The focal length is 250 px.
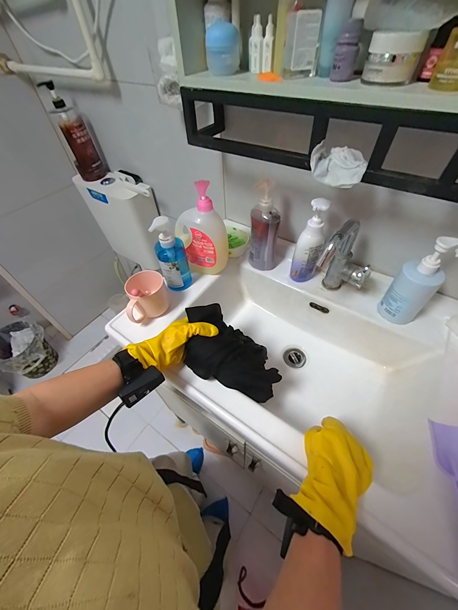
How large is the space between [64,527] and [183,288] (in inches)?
20.84

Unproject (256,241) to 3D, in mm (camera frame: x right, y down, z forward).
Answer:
(73, -171, 658)

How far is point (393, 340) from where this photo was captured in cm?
58.3

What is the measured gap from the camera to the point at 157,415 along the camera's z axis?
126.8 cm

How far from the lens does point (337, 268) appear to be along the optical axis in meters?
0.597

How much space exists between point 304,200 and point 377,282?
283 mm

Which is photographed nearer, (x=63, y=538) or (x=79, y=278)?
(x=63, y=538)

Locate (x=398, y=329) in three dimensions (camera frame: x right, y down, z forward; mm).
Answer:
(393, 57, 568)

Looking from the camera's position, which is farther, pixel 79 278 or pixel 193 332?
pixel 79 278

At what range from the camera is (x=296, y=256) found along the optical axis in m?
0.615

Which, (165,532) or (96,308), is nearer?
(165,532)

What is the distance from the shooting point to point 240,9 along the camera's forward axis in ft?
1.378

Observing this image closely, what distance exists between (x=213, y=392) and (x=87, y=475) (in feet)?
0.874

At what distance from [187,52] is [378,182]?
0.434m

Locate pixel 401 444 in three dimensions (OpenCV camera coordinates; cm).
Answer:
(31.9, 25.9, 45.5)

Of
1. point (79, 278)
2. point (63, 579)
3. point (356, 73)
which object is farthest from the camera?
point (79, 278)

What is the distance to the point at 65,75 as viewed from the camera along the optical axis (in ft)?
2.690

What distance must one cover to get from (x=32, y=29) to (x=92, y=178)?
0.589m

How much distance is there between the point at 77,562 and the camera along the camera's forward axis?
178mm

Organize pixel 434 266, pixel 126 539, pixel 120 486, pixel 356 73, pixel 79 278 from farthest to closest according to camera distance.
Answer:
pixel 79 278, pixel 434 266, pixel 356 73, pixel 120 486, pixel 126 539

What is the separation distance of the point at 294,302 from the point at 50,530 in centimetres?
62.2

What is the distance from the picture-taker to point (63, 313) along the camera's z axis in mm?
1652

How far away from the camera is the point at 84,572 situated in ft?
0.578
